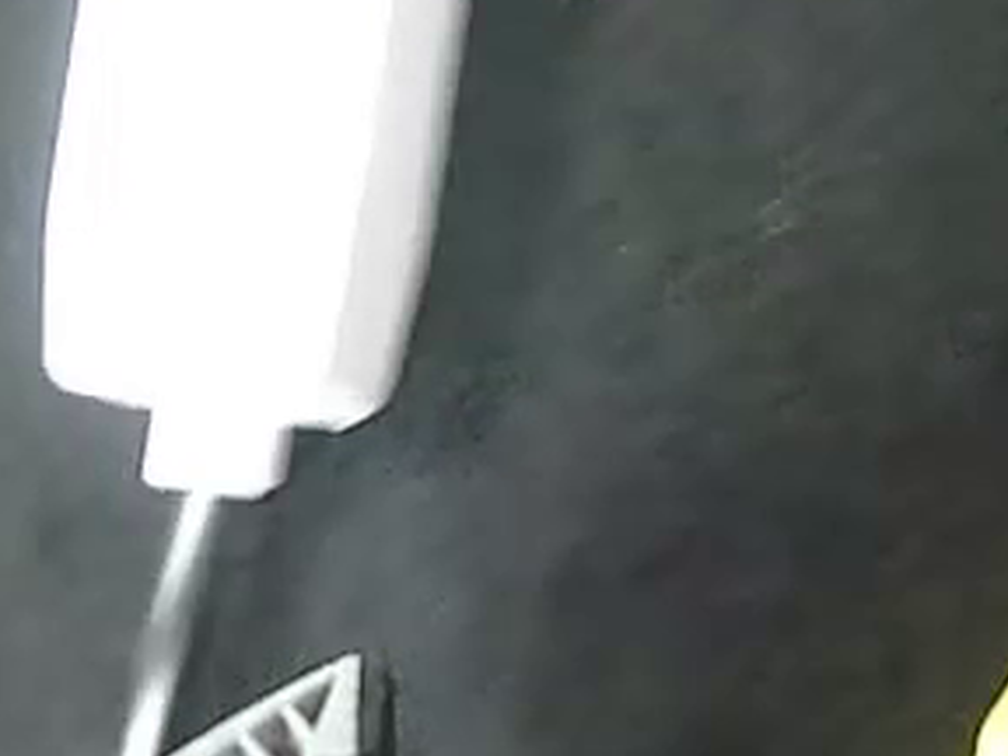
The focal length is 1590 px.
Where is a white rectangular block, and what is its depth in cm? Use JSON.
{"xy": [243, 113], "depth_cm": 14.1}
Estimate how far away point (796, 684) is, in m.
0.14
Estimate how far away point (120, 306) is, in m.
0.14
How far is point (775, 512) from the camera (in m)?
0.14
